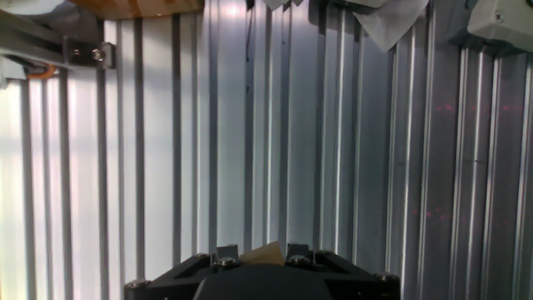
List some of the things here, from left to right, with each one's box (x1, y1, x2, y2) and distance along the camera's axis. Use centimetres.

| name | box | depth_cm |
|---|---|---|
| gray metal bracket | [0, 11, 116, 69] | 30.2 |
| white paper sheet | [354, 0, 429, 52] | 41.6 |

